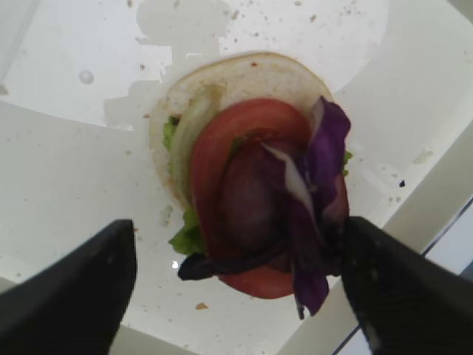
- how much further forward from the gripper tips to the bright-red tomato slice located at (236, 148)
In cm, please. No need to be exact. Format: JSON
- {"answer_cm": 4}
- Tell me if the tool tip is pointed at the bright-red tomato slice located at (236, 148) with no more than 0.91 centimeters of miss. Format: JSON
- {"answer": false}
